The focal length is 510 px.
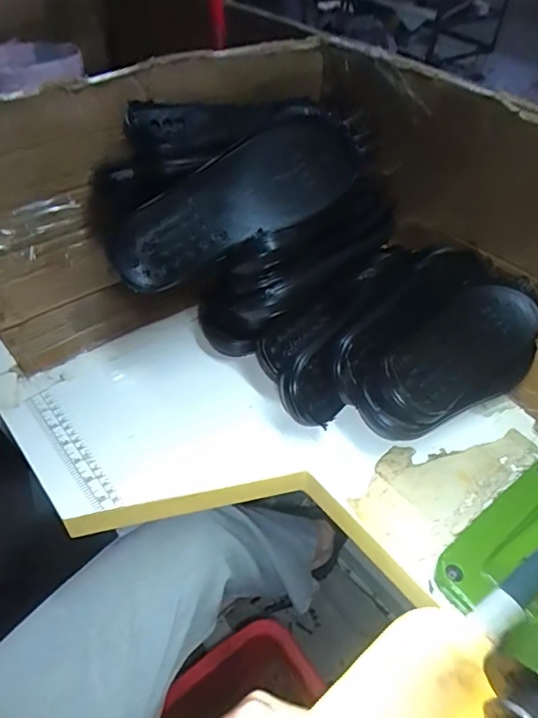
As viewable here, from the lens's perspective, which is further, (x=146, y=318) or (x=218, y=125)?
(x=146, y=318)

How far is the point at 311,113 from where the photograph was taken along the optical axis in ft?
1.714

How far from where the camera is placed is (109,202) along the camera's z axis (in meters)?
0.633

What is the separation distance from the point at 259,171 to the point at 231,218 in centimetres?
5.6

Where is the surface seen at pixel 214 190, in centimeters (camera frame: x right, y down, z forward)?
(-5.6, -17.2, 52.4)

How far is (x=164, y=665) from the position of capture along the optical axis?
490 mm

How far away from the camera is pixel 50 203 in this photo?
2.055ft

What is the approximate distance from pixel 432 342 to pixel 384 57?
334 mm

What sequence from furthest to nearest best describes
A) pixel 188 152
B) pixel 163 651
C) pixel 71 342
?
pixel 71 342, pixel 188 152, pixel 163 651

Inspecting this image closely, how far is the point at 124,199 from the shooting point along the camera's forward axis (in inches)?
24.55

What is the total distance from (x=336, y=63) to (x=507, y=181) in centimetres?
25.7

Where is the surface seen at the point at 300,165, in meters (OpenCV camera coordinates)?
(0.032, -0.201, 0.533)

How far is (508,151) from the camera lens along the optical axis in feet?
1.907

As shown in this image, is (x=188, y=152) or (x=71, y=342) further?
(x=71, y=342)

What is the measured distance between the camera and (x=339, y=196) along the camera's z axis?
21.07 inches

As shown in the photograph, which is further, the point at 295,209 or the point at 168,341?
the point at 168,341

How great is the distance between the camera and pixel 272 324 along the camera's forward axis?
22.11 inches

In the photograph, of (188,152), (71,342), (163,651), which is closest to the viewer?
(163,651)

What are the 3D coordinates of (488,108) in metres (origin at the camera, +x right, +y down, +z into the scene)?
(0.244, -0.278, 0.570)

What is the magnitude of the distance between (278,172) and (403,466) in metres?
0.326

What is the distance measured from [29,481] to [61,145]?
1205 mm

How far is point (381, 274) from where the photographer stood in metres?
0.573
